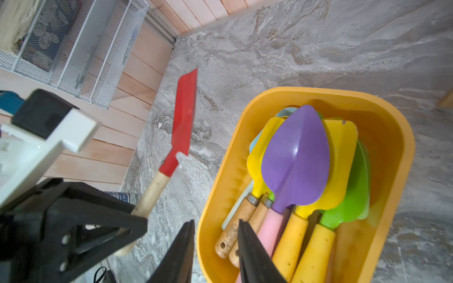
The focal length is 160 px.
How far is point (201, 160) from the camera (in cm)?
34.6
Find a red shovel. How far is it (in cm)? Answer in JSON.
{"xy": [145, 203], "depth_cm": 16.5}
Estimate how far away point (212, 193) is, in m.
0.224
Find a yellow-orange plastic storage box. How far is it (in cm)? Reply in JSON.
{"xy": [386, 135], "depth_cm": 14.9}
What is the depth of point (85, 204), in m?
0.124
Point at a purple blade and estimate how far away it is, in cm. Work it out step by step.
Pixel: (296, 159)
Endpoints: (261, 169), (329, 148)
Size in pixels = √((329 - 261)² + (169 - 148)²) = 71 px
Physical size ≈ 7.8 cm
Distance = focal length · physical size / size in pixels = 160 · 7.8 / 71 = 17.6 cm
